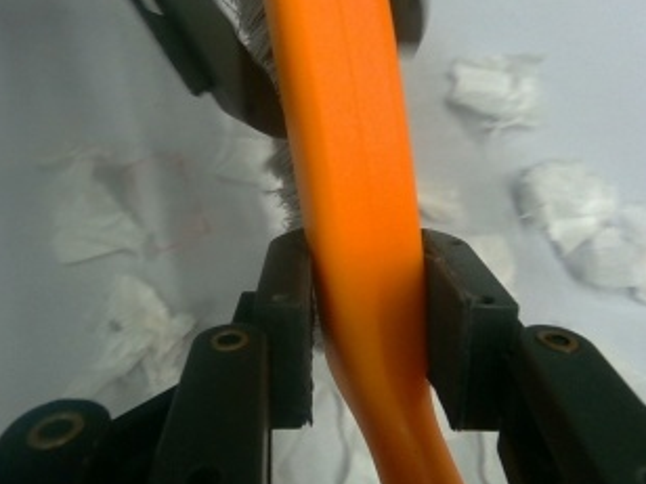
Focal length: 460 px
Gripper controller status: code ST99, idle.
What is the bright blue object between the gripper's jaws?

The object between the jaws is orange, not blue.

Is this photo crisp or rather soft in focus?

Rather soft

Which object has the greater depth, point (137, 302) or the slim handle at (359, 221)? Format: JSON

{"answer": "point (137, 302)"}

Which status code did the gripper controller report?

ST99

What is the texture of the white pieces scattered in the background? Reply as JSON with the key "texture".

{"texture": "crumpled"}

